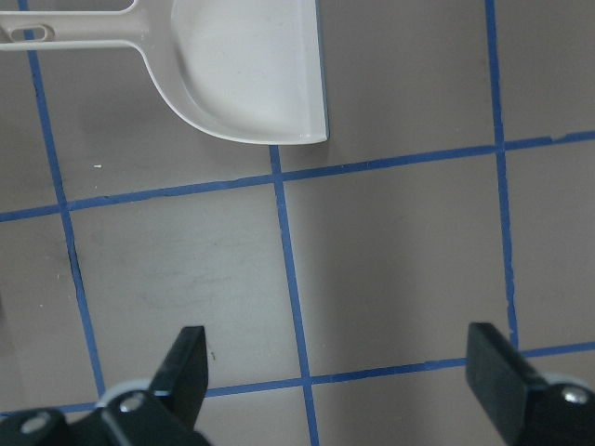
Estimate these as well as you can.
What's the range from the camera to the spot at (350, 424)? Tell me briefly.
Depth: 507mm.
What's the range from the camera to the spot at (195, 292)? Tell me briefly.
Depth: 489mm.
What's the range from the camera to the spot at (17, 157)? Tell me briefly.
Depth: 473mm.
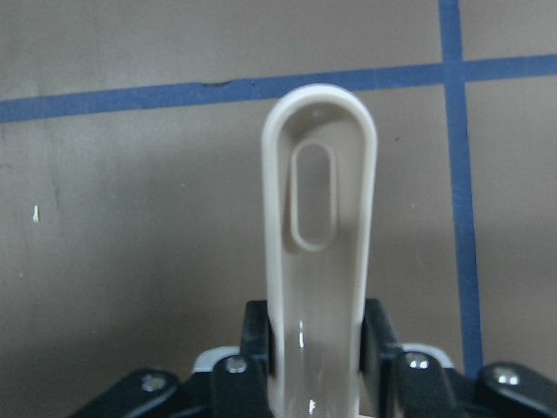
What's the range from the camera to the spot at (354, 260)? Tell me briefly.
Depth: 143mm.
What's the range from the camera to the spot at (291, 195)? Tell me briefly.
Depth: 142mm.
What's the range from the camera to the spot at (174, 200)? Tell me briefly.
Depth: 215mm.
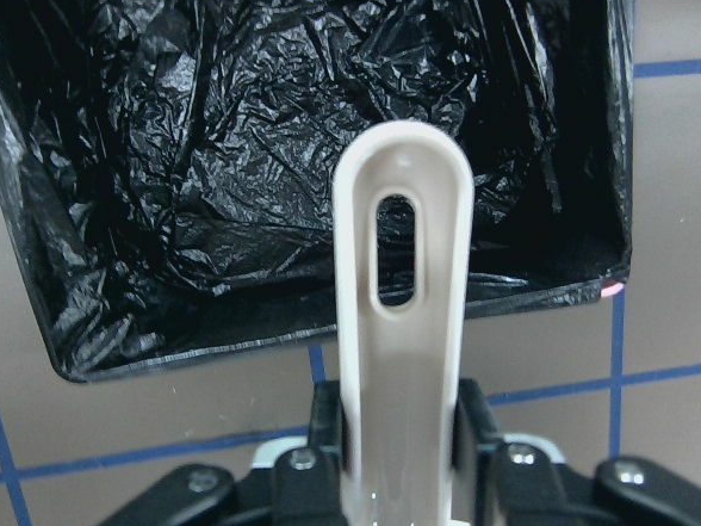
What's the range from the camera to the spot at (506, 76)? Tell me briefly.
Depth: 352mm.
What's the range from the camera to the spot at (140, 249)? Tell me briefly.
Depth: 355mm.
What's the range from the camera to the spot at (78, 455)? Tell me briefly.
Depth: 415mm.
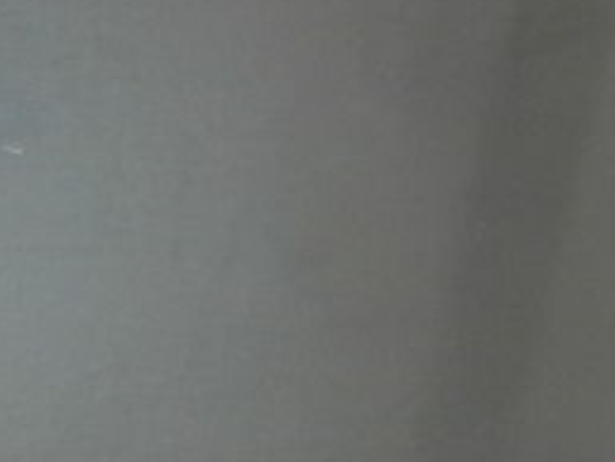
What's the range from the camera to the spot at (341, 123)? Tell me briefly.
Depth: 301mm.
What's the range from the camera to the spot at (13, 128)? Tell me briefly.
Depth: 308mm.
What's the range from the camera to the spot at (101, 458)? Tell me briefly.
Depth: 344mm.
